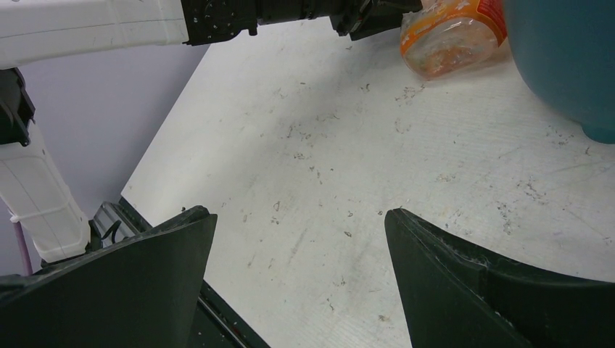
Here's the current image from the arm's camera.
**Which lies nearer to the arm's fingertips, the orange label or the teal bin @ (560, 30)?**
the teal bin

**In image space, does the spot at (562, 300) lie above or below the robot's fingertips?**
below

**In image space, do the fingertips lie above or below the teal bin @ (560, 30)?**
below

